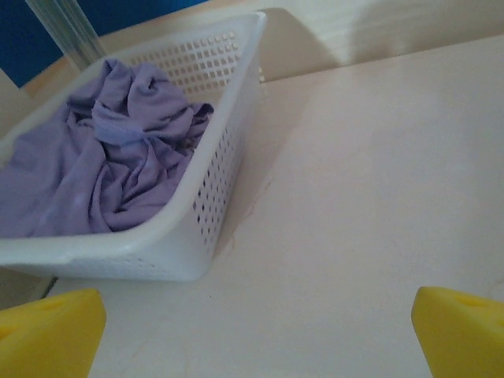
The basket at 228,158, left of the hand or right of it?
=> left
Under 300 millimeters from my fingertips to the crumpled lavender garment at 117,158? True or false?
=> True
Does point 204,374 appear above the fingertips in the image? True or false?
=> False
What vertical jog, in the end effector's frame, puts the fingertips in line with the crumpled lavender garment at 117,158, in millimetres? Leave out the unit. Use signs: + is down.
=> 32
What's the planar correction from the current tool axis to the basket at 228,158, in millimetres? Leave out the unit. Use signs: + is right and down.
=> [-24, 24]
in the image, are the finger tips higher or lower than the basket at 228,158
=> Lower
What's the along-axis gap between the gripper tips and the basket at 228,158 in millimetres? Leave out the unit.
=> 193
